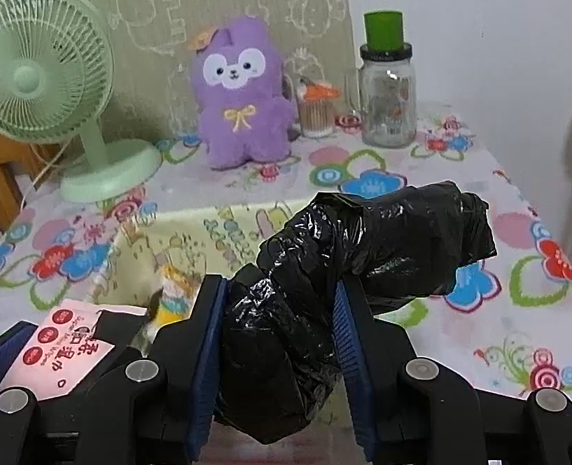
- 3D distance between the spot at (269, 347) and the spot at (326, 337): 1.7 cm
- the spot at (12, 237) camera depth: 52.9 cm
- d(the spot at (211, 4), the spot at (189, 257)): 42.6 cm
